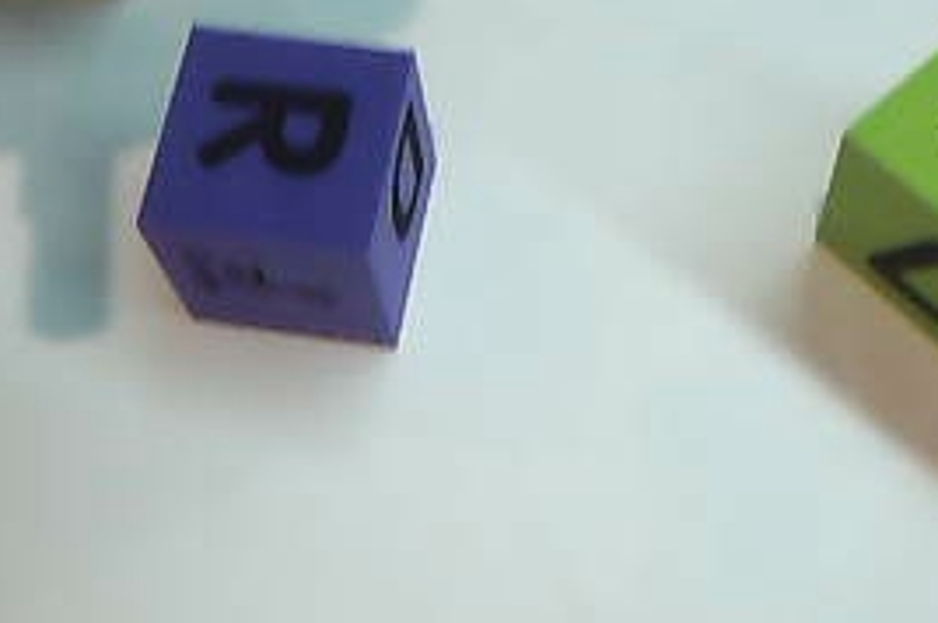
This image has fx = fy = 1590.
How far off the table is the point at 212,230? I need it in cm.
4.8 cm
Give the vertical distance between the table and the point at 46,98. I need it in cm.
0.0 cm
